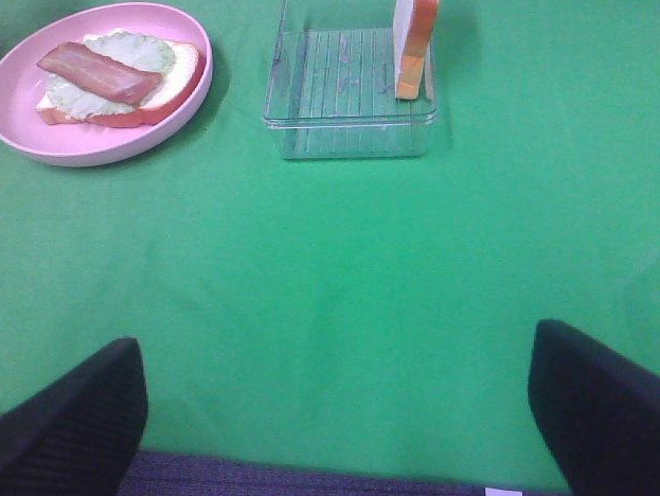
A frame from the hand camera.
Depth reading at the plate at 94,153? Round it. Say it as you would aloud.
seventeen inches
Depth reading at point 624,425? Round it. Say it as you would aloud.
three inches
Depth reading at point 594,68? Round it. Say it as you would aloud.
eighteen inches
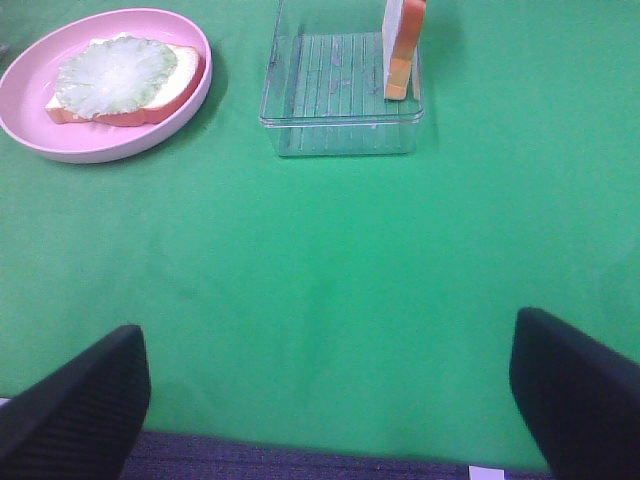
Depth reading at the bread at 403,44? Round it. Say it as you would aloud.
sixteen inches
Depth reading at point 334,257? Round it. Say it as you would aloud.
fifteen inches
Depth reading at the plate at 30,120? Round it. Say it as you would aloud.
nineteen inches
